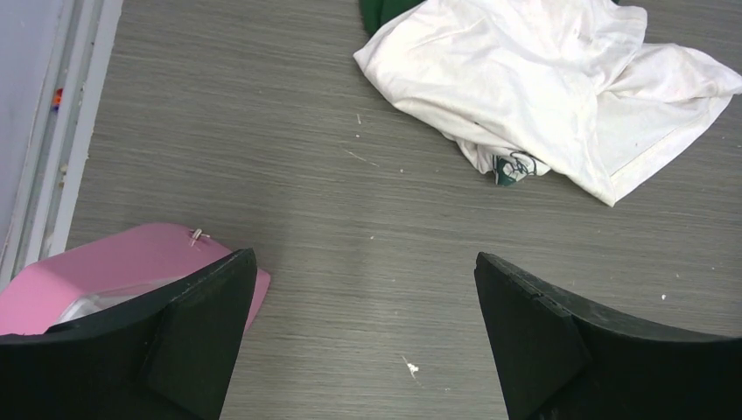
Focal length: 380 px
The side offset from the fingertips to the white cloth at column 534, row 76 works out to sixteen centimetres to the right.
